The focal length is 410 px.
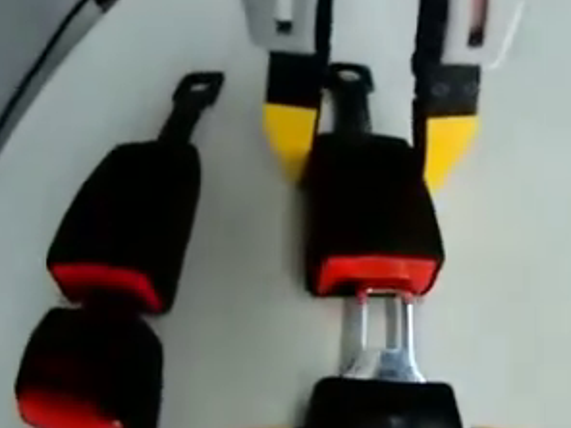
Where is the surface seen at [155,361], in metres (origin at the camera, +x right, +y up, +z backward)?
(-0.047, -0.050, -0.132)

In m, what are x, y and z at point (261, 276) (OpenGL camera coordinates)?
(-0.010, -0.026, -0.169)

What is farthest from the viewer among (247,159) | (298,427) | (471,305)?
(247,159)

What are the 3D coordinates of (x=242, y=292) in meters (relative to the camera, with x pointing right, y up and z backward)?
(-0.018, -0.031, -0.165)

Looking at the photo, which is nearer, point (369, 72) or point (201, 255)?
point (201, 255)

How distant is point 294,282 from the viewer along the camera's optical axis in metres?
0.167

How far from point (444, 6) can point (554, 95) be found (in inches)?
8.31

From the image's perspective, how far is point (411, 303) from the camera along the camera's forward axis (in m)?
0.149

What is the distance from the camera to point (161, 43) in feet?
0.933

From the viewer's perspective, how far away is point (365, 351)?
141mm

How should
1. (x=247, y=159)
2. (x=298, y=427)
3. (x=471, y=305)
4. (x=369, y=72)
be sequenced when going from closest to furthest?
(x=298, y=427) → (x=471, y=305) → (x=247, y=159) → (x=369, y=72)

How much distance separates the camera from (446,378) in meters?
0.140

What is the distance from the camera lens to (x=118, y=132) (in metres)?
0.225

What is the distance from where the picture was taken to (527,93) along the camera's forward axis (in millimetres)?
257

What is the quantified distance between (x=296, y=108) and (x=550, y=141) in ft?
0.599

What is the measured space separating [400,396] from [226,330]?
0.235 ft

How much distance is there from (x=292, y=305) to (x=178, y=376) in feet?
0.177

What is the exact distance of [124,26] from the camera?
0.308 meters

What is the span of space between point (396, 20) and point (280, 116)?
0.220 m

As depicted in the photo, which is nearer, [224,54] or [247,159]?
[247,159]

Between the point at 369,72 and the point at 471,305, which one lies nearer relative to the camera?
the point at 471,305

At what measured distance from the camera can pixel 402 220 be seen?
0.146m

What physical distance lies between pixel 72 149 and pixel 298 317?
0.166 metres
